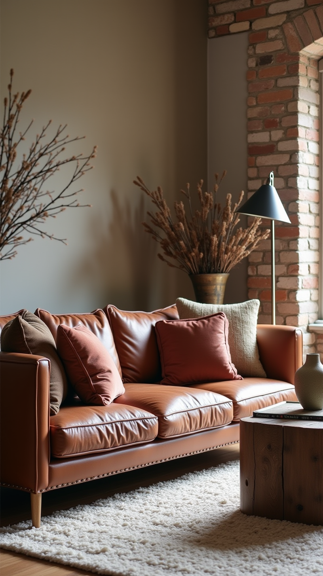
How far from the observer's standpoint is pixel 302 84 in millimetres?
5309

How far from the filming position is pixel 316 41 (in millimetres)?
5160

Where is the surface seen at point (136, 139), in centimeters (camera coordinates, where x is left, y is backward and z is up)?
(18, -508, 110)

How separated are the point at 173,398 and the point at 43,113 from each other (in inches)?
77.9

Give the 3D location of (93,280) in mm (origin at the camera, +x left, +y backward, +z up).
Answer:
(462, -4672, 50)

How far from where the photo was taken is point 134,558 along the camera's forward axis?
2.51 meters

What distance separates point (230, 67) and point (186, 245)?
166 cm

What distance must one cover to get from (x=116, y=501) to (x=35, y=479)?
533 mm

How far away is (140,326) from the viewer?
4.21 metres

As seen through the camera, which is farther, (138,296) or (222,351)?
(138,296)

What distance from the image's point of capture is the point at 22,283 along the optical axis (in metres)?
4.12

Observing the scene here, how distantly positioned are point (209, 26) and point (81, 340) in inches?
141

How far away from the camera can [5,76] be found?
3.97 m

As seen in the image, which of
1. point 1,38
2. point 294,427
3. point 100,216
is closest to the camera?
point 294,427

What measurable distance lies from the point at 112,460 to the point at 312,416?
0.93m

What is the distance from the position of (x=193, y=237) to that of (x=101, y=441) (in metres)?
2.21

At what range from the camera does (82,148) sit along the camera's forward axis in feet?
15.0

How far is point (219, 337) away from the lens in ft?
13.7

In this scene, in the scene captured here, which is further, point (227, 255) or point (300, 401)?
point (227, 255)

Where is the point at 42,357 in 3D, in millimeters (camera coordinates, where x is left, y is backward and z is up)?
(505, -2928, -296)

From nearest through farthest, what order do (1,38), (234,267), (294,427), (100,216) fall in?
(294,427)
(1,38)
(100,216)
(234,267)

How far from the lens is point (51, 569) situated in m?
2.48

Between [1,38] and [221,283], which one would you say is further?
[221,283]
